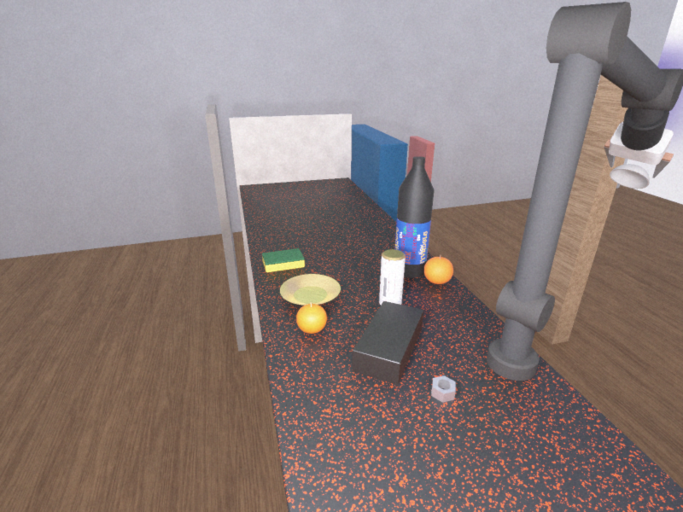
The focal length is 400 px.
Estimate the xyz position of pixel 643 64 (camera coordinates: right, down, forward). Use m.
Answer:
(0.444, -0.282, 0.591)

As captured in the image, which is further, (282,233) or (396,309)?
(282,233)

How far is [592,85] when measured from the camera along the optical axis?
20.59 inches

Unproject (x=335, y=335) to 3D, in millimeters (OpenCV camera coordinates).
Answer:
(-12, 169, 852)

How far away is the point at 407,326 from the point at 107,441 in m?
1.55

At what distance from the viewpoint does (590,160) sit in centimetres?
186.1

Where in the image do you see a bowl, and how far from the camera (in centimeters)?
(630, 176), 98.5 centimeters

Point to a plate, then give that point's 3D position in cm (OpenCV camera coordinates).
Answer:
(310, 289), at (-7.9, 8.5, 101.3)

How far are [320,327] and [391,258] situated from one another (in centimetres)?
21.4

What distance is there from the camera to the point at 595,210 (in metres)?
1.90

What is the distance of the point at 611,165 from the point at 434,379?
2.301ft

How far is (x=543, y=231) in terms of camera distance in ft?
2.03

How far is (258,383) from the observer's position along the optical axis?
1974mm

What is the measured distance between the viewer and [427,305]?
3.145 feet

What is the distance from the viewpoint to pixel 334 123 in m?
1.85

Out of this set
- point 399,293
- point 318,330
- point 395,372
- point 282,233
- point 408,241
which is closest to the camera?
point 395,372

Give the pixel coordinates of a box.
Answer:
(388, 342)

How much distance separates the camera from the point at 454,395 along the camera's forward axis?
68.8 centimetres

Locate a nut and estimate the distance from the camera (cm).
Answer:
(442, 392), 68.0 cm

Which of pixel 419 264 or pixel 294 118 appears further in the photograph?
pixel 294 118

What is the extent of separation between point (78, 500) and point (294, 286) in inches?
48.68
